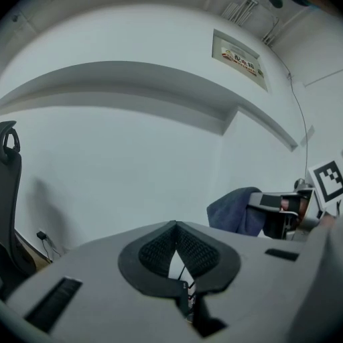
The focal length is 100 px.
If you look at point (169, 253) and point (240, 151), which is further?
point (240, 151)

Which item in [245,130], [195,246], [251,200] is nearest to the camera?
[195,246]

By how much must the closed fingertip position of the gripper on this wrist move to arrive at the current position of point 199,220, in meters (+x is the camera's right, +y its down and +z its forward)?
(0.143, 0.225, 0.421)

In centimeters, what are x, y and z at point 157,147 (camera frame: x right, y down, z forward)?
(-6.7, -11.9, 48.1)

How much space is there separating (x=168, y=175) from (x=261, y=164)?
534mm

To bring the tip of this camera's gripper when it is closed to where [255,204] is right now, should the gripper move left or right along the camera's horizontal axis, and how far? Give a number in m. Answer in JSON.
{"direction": "right", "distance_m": 0.139}

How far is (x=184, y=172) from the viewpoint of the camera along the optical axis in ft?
1.656

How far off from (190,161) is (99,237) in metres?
0.671

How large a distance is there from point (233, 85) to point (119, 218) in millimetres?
869

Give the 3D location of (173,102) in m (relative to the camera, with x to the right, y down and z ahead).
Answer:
(0.006, -0.367, 0.473)

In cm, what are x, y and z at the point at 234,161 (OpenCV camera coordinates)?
(29.7, -4.6, 43.1)

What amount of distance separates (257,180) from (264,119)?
364 millimetres

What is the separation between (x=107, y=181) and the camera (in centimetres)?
45.9

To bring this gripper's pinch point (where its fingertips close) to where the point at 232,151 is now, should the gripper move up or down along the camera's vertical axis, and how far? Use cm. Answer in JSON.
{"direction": "up", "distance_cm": 14.9}

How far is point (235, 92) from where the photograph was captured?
343 millimetres

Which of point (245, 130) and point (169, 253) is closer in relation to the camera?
point (169, 253)

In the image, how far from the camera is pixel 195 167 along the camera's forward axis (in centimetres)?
51.1

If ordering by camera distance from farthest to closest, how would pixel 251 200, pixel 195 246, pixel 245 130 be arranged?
pixel 245 130, pixel 251 200, pixel 195 246

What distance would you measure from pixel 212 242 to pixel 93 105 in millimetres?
712

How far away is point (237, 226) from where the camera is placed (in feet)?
0.511

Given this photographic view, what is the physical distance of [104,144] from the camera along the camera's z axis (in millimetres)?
446

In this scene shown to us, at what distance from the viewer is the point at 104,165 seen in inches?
17.81

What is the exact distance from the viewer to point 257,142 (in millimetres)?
441

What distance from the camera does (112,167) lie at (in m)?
0.458

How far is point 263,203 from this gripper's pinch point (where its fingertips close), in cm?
14.6

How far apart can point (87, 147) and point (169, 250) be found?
58.9 centimetres

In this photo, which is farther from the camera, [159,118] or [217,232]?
[159,118]
